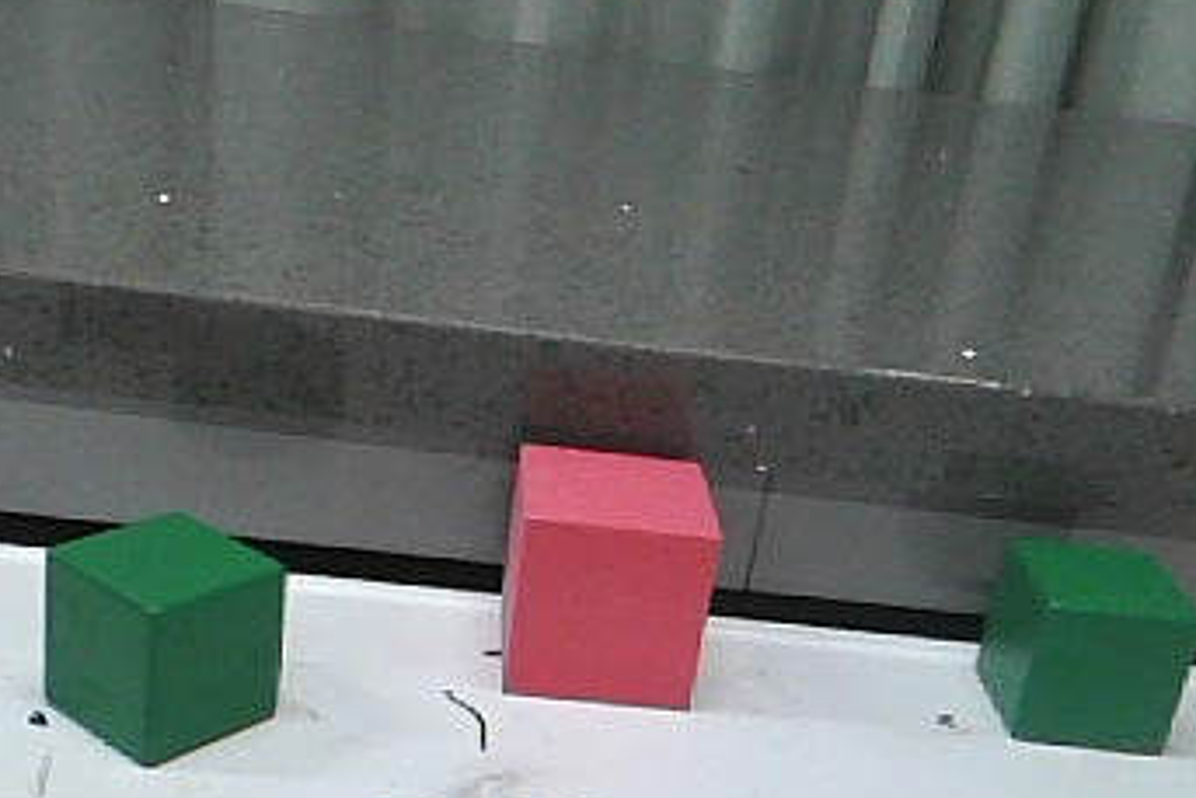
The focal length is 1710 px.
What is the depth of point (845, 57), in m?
1.16
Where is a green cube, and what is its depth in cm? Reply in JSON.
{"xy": [162, 632], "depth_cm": 44.9}
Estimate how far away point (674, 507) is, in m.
0.52
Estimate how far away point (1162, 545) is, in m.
0.58
